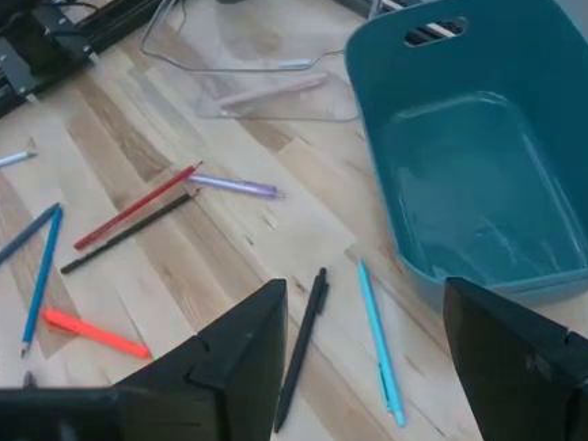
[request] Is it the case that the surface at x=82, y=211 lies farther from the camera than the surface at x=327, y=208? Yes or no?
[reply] yes
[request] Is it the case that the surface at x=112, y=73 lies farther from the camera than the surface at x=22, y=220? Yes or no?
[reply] yes
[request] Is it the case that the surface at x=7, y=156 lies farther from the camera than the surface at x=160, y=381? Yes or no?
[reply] yes
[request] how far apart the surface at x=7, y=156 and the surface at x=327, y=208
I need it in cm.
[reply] approx 46.5 centimetres
